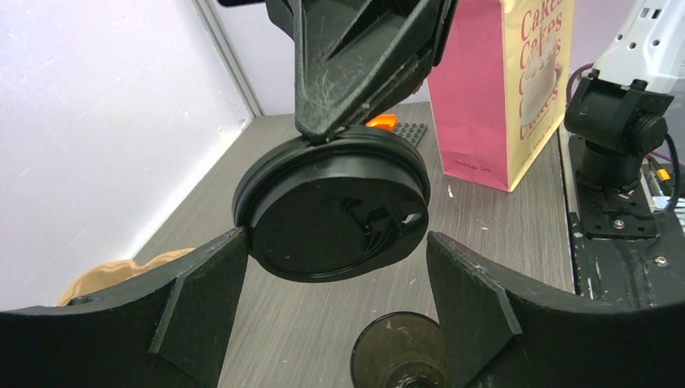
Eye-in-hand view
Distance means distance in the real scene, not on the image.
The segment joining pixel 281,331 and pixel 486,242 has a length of 28.8 centimeters.
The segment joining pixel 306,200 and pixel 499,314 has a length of 7.5 centimeters.
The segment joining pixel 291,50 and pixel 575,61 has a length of 59.4 centimeters.
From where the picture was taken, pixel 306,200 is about 13.1 centimeters away.
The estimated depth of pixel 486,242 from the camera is 45.3 centimeters.
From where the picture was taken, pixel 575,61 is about 65.0 centimeters away.
